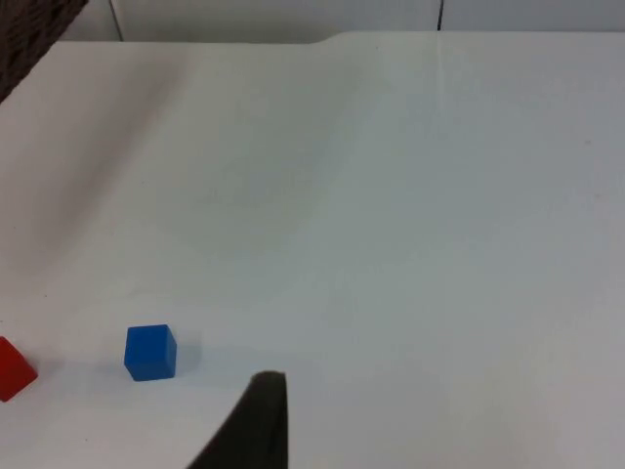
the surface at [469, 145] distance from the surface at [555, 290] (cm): 18.1
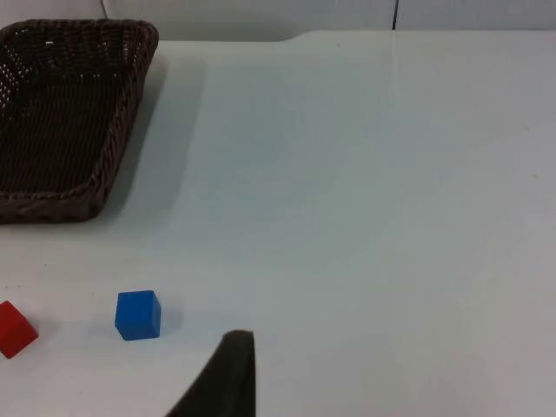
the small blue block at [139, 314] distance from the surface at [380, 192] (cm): 26.1
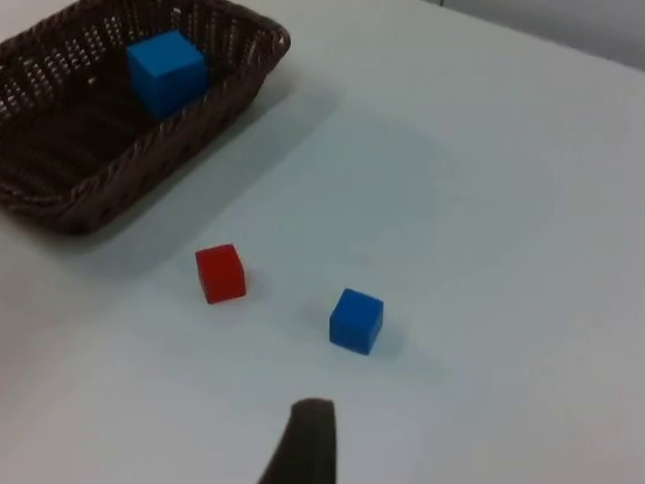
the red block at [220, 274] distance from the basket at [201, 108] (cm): 15.1
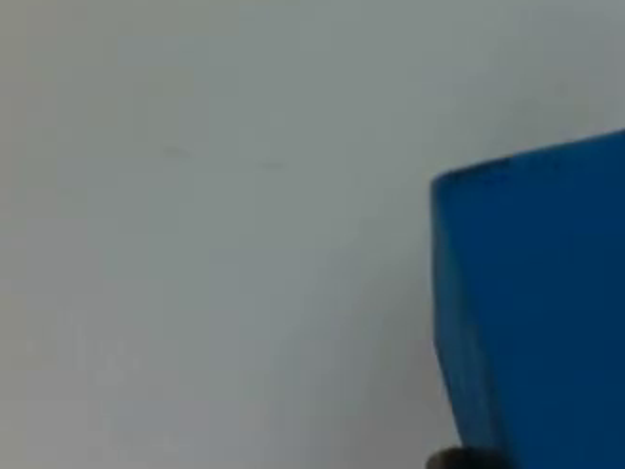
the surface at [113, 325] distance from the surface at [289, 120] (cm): 7.0
